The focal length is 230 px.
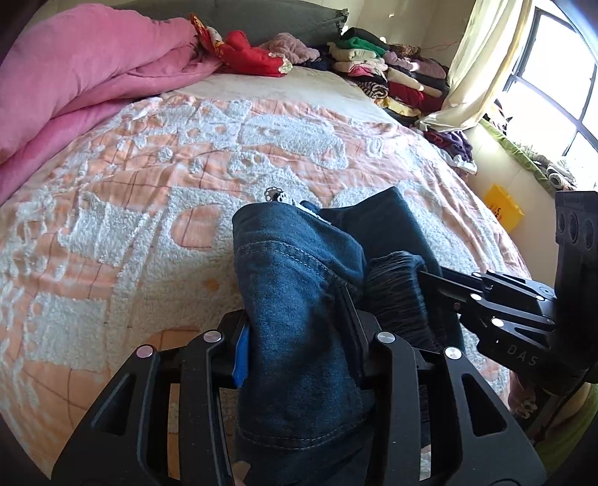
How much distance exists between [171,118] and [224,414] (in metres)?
0.431

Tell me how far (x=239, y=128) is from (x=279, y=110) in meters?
0.142

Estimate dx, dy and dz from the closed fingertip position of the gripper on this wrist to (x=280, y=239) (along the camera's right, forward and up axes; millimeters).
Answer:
(-9, -9, 35)

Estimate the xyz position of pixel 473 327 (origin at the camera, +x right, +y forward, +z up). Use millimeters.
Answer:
(101, 97, -51)

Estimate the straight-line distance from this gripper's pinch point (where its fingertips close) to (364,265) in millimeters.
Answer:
54

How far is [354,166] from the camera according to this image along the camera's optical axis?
35.8 cm

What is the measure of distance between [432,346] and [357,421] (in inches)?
2.58

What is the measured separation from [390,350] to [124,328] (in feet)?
0.578

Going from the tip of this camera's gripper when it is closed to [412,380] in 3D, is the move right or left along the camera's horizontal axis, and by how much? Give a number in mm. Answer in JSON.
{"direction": "right", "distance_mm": 35}

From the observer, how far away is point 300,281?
115 mm

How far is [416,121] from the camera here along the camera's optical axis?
53.41 inches

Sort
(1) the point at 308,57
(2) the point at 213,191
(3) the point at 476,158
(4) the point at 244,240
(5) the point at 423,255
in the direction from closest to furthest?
(4) the point at 244,240 → (5) the point at 423,255 → (2) the point at 213,191 → (1) the point at 308,57 → (3) the point at 476,158

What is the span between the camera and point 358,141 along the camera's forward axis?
0.438 meters

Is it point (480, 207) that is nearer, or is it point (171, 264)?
point (171, 264)

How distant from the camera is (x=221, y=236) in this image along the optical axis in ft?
0.667

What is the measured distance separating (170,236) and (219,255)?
0.171 feet

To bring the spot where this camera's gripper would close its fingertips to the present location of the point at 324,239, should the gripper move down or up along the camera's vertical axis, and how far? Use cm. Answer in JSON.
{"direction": "up", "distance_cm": 3.4}

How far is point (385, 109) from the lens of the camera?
1367mm

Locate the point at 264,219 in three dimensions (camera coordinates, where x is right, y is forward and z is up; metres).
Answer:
(-0.019, 0.132, 0.011)

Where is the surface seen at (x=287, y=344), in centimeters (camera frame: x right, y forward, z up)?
(-0.5, 9.4, -4.6)

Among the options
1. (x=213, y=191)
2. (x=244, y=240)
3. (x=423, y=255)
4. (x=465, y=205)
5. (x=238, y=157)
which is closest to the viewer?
(x=244, y=240)

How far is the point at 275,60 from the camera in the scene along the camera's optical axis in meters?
0.739

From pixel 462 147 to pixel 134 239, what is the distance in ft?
5.678

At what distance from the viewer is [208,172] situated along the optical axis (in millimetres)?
251

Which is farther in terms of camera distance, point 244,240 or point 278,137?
point 278,137

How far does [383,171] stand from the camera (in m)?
0.381

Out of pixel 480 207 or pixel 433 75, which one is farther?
pixel 433 75
